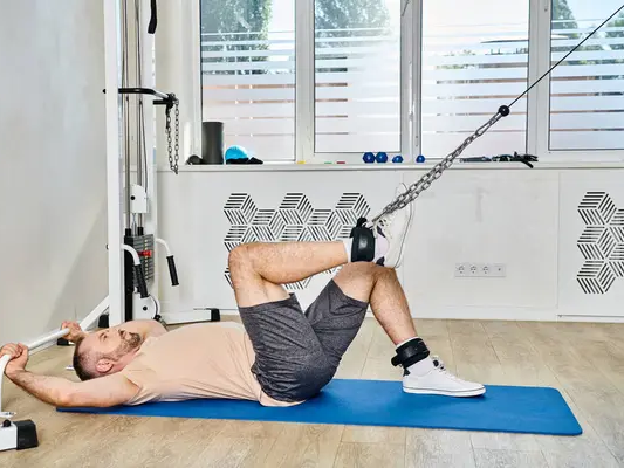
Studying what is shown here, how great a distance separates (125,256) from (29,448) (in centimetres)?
145

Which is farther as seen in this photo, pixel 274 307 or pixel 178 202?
pixel 178 202

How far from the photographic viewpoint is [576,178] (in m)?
4.08

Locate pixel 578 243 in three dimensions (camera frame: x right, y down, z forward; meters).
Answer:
(1.43, 0.05, 4.10)

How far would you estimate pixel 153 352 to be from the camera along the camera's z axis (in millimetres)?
2183

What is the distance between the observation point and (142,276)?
128 inches

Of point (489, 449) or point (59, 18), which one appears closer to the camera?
point (489, 449)

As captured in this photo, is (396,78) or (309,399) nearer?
(309,399)

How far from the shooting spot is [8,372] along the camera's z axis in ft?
6.70

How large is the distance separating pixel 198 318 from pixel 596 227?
2.18 metres

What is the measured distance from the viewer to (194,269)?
4.37m

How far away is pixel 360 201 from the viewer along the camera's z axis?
4.23 m

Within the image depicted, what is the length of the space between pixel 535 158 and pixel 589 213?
16.1 inches

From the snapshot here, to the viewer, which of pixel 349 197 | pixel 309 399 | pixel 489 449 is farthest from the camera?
pixel 349 197

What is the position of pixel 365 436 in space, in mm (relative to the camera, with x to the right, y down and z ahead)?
(143, 541, 2022)

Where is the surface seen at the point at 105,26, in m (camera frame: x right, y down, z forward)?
(-0.83, -0.84, 3.05)

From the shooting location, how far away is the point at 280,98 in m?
4.70

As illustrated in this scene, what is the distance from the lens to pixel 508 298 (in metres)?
4.14

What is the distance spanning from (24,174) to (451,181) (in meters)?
2.20

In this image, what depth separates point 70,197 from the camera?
3.65 metres

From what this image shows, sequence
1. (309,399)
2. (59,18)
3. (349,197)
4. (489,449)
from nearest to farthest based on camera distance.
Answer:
(489,449), (309,399), (59,18), (349,197)

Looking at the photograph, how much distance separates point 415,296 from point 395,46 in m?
1.55

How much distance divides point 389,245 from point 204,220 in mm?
2419
